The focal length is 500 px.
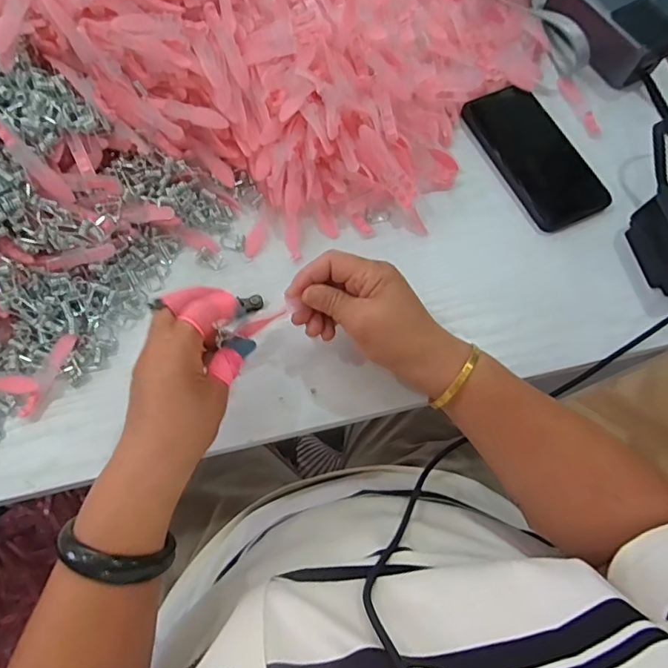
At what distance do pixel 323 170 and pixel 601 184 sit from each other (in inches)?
10.45

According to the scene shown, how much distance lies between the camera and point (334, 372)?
414 mm

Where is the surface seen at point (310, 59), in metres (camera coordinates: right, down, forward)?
(-0.024, -0.253, 0.455)

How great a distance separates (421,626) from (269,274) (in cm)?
28.9

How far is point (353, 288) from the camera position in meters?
0.362

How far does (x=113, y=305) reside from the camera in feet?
1.347

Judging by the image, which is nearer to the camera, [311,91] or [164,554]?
[164,554]

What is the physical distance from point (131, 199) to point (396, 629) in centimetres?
37.8

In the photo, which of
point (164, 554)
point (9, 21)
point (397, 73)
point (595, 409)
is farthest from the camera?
point (595, 409)

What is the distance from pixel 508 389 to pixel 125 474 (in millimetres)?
263

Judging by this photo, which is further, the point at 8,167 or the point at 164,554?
the point at 8,167

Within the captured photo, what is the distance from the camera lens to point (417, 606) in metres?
0.281

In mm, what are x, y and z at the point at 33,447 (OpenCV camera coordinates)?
(-239, 90, 377)

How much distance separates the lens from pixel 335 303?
361 millimetres

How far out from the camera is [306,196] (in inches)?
17.54

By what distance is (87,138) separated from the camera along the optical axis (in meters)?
0.398

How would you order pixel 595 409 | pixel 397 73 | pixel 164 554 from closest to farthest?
pixel 164 554 < pixel 397 73 < pixel 595 409

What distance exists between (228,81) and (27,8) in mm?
167

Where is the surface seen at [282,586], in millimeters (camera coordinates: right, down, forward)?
(-33, 156, 305)

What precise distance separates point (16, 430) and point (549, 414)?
405 millimetres

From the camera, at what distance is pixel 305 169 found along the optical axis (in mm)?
444

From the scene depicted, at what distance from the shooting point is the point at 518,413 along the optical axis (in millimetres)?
360

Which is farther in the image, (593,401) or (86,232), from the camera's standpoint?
(593,401)
